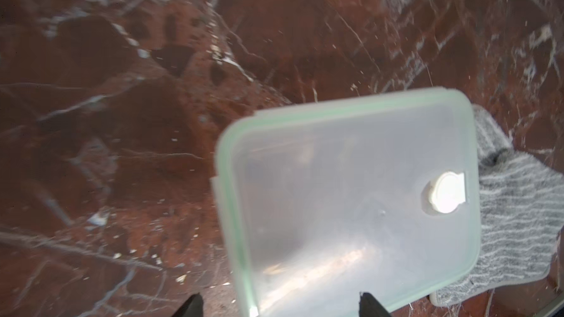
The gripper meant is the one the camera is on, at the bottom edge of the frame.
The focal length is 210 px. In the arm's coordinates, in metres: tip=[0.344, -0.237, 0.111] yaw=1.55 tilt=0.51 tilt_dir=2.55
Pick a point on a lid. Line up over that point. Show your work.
Lid: at (345, 183)
Going straight down, the gripper lands at: (267, 276)
Gap right in the picture ≈ 0.051 m
Gap up in the picture ≈ 0.049 m
Picture right, in the arm's axes = (cos(yaw), sin(yaw)) = (cos(1.55), sin(1.55)) = (0.021, 1.000)
Picture up, in the arm's axes = (-sin(yaw), cos(yaw)) = (-1.000, 0.021)
Move = gap right × picture right + gap up × picture up = 0.051 × (0.021, 1.000) + 0.049 × (-1.000, 0.021) = (-0.048, 0.052) m
Target = tip + move = (0.344, -0.237) + (-0.048, 0.052) = (0.296, -0.185) m
Distance to move = √((-0.048)² + 0.052²) = 0.071 m
Lined up to begin with (within 0.02 m)? 0.071 ≥ 0.02, so no
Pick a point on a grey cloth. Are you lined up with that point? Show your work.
Grey cloth: at (530, 199)
Going straight down, the gripper lands at: (267, 276)
Gap right in the picture ≈ 0.347 m
Gap up in the picture ≈ 0.024 m
Picture right, in the arm's axes = (cos(yaw), sin(yaw)) = (cos(1.55), sin(1.55)) = (0.021, 1.000)
Picture up, in the arm's axes = (-sin(yaw), cos(yaw)) = (-1.000, 0.021)
Move = gap right × picture right + gap up × picture up = 0.347 × (0.021, 1.000) + 0.024 × (-1.000, 0.021) = (-0.017, 0.348) m
Target = tip + move = (0.344, -0.237) + (-0.017, 0.348) = (0.327, 0.111) m
Distance to move = √((-0.017)² + 0.348²) = 0.348 m
Lined up (within 0.02 m)? 0.348 ≥ 0.02, so no
